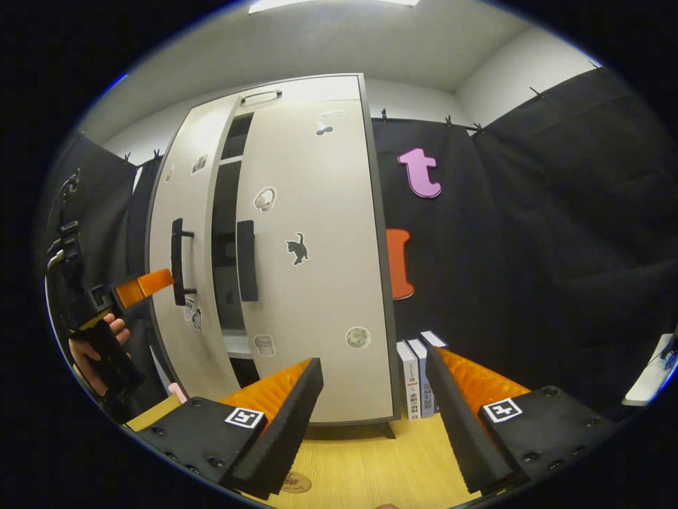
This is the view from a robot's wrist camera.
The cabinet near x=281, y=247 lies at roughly 37.9 centimetres from the camera.
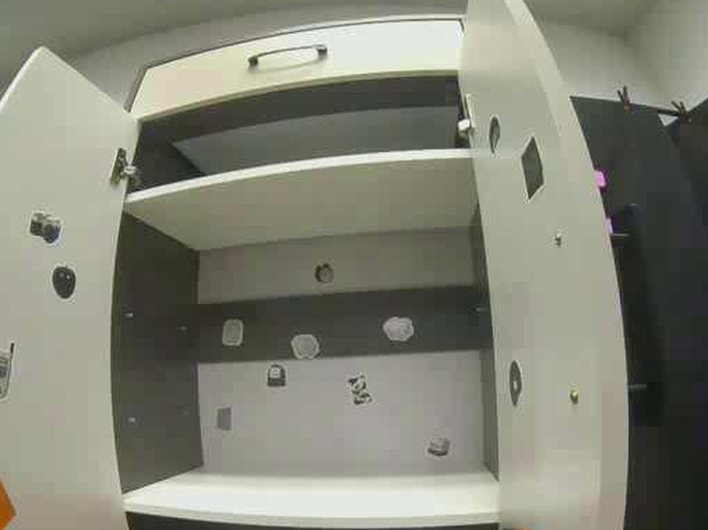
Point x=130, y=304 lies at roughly 57.8 centimetres from the camera.
